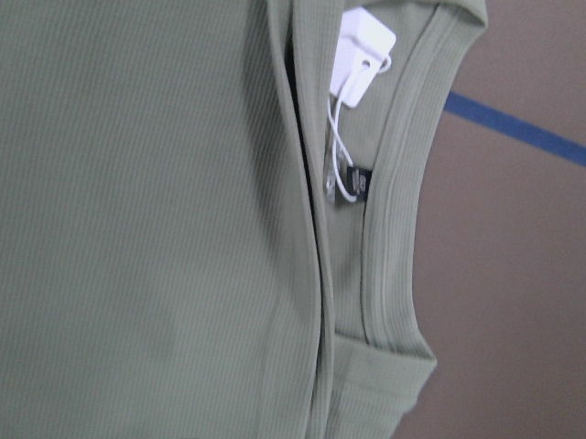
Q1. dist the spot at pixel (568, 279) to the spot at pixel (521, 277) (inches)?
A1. I get 1.2 in.

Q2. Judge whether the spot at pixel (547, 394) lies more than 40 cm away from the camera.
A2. no

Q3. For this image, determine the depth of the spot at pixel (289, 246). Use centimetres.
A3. 19.4 cm or so.

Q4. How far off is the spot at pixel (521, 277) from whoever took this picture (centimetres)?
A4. About 21.9 cm from the camera.

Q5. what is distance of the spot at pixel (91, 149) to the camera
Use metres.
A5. The depth is 0.175 m.

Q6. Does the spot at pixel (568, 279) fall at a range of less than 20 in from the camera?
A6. yes

